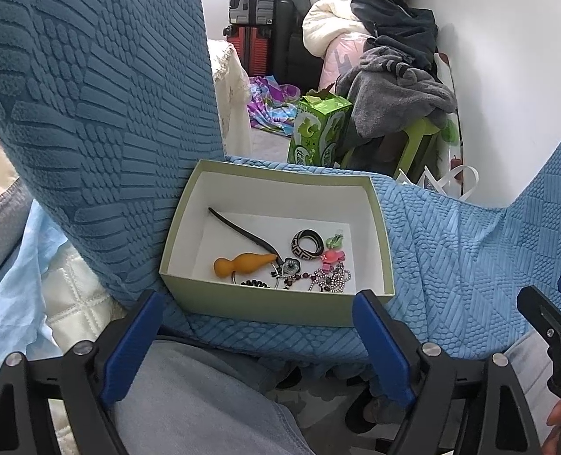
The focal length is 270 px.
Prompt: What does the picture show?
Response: An open box holding a gourd-shaped item, beads and other small accessories sits on a blue quilted cover, with gripper jaws in front and piled clothes and bags behind.

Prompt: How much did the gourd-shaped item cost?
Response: Can't tell from the photo.

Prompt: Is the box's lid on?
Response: No, it's open.

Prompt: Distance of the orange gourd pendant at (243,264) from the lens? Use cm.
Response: Roughly 36.0cm.

